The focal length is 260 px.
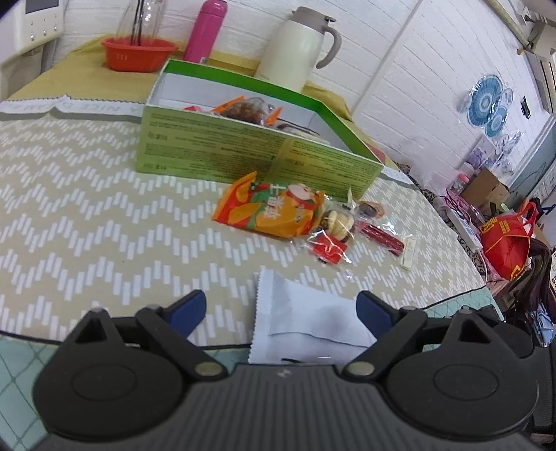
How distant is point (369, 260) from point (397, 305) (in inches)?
2.34

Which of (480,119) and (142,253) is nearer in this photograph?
(142,253)

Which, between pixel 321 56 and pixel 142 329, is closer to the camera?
pixel 142 329

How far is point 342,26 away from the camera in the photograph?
57.0cm

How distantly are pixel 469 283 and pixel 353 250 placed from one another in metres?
0.27

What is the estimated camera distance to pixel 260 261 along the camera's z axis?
8.23 inches

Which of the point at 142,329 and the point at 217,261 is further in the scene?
the point at 217,261

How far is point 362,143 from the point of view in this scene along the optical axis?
34.1 centimetres

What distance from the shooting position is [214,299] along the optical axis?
16.7cm

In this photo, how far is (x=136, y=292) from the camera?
14.3cm

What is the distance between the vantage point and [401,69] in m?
0.71

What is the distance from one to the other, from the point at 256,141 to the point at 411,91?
0.87m

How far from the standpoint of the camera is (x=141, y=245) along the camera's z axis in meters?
0.17

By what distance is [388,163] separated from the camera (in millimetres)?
598

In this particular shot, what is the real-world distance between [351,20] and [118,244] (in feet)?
2.65

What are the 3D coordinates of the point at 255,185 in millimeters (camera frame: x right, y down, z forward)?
(-31, -45, 249)

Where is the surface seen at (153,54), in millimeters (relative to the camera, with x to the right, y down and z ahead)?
(-265, -353, 376)

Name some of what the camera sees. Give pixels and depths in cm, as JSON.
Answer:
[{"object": "red bag", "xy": [507, 236], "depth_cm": 73.7}, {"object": "open green box", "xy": [243, 149], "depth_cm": 23.3}, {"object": "red basket", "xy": [138, 52], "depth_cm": 35.0}, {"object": "pale blue-white snack packet", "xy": [306, 322], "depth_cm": 17.9}, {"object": "orange snack bag", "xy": [271, 211], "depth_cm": 23.0}, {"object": "pink bottle", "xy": [205, 31], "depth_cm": 43.4}]
